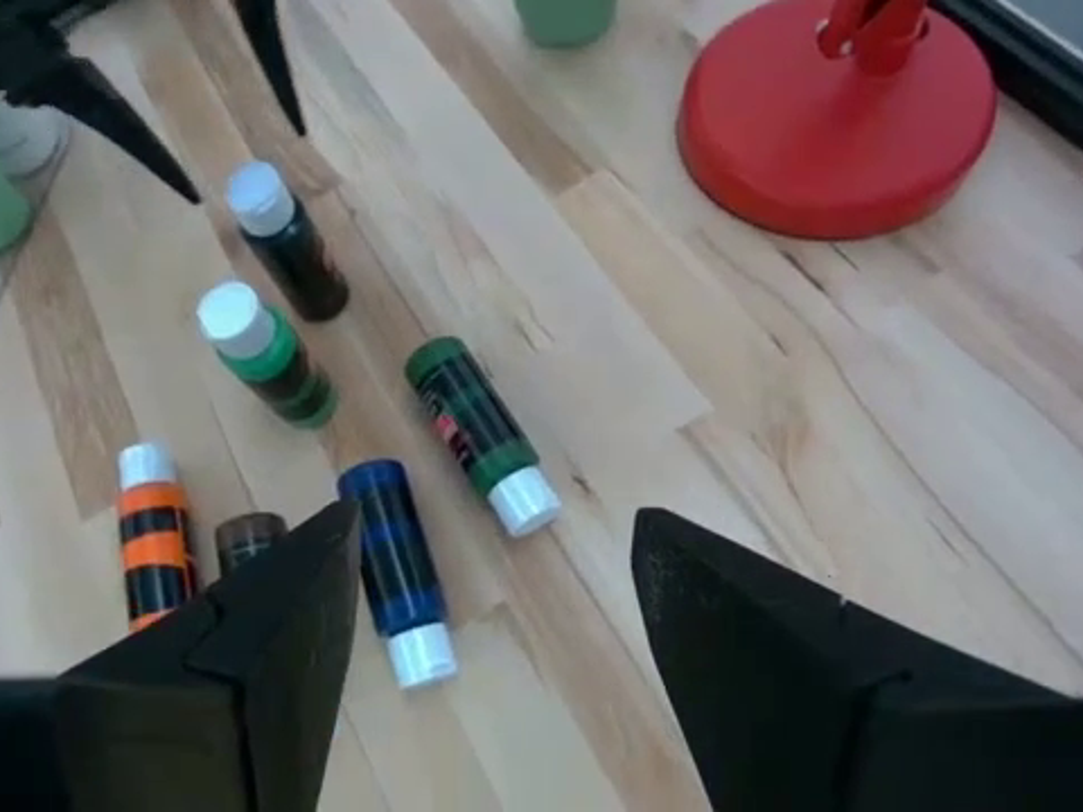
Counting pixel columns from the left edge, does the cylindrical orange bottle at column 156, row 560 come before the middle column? yes
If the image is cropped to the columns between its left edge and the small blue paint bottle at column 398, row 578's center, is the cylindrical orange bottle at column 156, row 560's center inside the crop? yes
